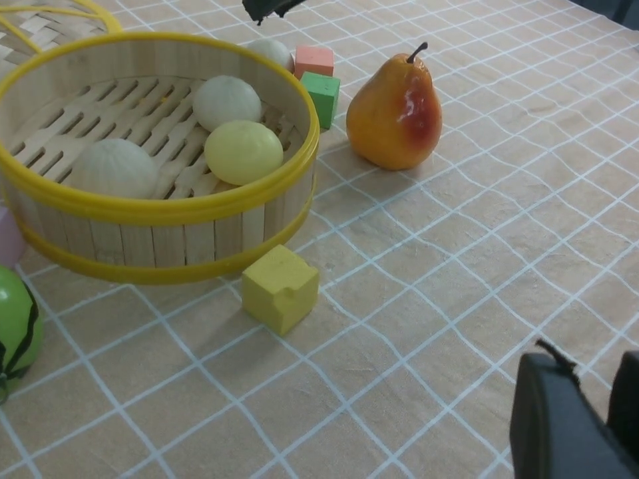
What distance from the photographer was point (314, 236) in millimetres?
463

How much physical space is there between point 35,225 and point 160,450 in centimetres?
16.8

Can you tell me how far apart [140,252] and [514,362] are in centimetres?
25.3

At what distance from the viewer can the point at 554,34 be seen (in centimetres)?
85.6

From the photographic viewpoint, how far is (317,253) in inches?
17.70

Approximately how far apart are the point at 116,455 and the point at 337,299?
0.17 m

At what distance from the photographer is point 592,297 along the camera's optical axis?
452 millimetres

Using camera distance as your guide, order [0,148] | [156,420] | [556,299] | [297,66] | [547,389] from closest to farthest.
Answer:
[547,389] → [156,420] → [0,148] → [556,299] → [297,66]

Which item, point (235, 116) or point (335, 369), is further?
point (235, 116)

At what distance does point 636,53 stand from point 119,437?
0.85 m

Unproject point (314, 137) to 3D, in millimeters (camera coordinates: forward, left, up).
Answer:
(439, 3, 74)

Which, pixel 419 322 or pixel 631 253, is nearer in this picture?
pixel 419 322

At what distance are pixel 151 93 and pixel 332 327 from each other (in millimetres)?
258

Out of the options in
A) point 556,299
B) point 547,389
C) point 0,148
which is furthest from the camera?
point 556,299

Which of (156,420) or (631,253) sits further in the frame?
(631,253)

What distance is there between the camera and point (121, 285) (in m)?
0.40

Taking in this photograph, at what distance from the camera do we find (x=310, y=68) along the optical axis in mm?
559

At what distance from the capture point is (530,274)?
46.3 cm

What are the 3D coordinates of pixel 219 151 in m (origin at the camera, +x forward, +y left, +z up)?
(0.422, 0.069, 0.061)

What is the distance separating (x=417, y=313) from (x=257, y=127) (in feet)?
0.57

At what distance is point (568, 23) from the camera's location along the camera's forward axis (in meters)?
0.90

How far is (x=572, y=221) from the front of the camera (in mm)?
524

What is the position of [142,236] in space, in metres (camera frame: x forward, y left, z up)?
(0.374, 0.108, 0.002)
